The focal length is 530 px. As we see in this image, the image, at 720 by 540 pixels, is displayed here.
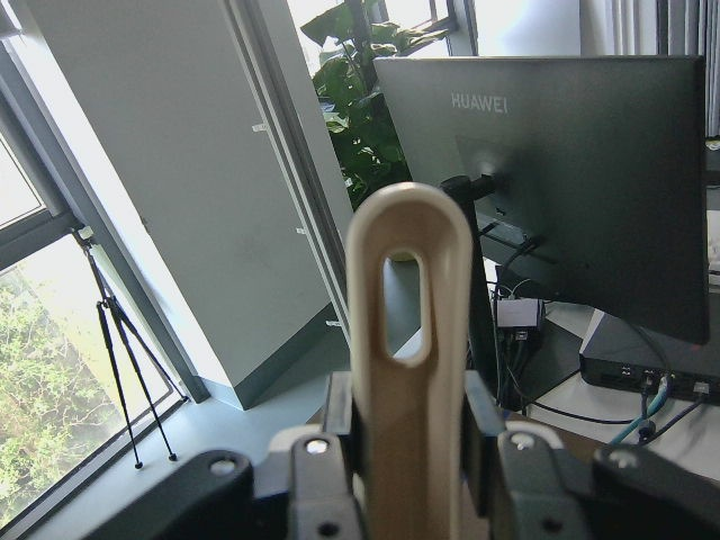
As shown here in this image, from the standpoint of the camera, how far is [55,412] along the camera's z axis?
6.090 feet

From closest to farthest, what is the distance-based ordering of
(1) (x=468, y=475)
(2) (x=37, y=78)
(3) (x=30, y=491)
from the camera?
(1) (x=468, y=475)
(2) (x=37, y=78)
(3) (x=30, y=491)

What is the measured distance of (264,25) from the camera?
0.55 m

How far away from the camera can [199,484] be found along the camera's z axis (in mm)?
98

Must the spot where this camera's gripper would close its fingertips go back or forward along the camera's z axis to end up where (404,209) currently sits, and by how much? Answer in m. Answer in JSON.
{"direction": "back", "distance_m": 0.031}

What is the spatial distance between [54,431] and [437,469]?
6.989 ft

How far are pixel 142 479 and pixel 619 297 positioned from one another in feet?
5.87

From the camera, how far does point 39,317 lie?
1.76m

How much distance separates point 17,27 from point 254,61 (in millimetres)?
1189

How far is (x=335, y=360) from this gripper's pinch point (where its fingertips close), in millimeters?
2015

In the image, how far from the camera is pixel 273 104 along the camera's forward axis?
0.58 meters

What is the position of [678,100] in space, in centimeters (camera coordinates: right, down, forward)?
(25.2, -13.7, 42.6)

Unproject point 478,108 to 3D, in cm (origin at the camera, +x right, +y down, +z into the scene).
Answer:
(13.4, -19.5, 64.1)

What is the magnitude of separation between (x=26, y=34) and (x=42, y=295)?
2.710 ft

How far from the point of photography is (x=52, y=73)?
140.9cm

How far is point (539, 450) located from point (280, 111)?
0.55 meters

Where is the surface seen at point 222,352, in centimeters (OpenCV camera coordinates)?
(-53.8, 31.0, 193.1)

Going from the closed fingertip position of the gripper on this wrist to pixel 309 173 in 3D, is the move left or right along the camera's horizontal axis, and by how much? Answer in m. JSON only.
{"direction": "left", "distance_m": 0.082}

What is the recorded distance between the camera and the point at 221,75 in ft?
5.65

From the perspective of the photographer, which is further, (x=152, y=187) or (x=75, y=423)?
(x=75, y=423)

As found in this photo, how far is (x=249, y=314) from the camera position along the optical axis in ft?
6.52

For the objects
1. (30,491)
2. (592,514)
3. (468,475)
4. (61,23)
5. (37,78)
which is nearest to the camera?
(592,514)

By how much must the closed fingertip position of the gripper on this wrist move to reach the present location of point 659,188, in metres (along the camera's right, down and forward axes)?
(0.261, -0.113, 0.331)

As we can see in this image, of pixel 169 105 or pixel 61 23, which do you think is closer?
pixel 61 23

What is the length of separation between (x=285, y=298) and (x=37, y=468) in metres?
1.05

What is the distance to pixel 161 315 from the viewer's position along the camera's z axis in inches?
77.92

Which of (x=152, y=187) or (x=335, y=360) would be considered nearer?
(x=152, y=187)
